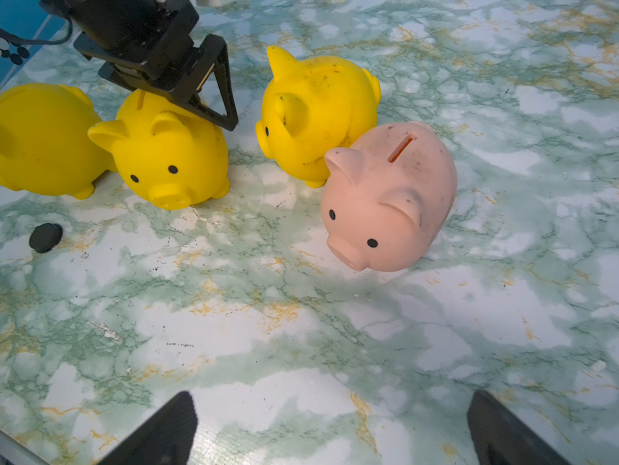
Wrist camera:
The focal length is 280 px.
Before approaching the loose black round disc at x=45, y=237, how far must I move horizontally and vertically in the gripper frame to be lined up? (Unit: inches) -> 12.9 in to the left and 1.9 in down
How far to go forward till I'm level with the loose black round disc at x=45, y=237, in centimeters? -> approximately 23.1 cm
